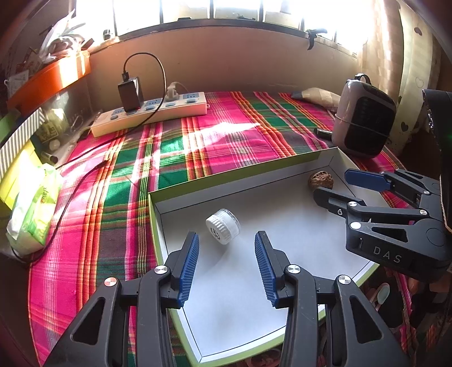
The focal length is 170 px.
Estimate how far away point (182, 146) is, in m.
0.24
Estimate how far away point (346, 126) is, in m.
0.21
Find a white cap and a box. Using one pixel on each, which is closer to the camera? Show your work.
White cap: at (223, 226), depth ≈ 13.5 cm
Box: at (226, 323), depth ≈ 10.7 cm
Compare the depths: 10.7 < 13.5
Closer to the camera: box
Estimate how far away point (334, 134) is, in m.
0.24
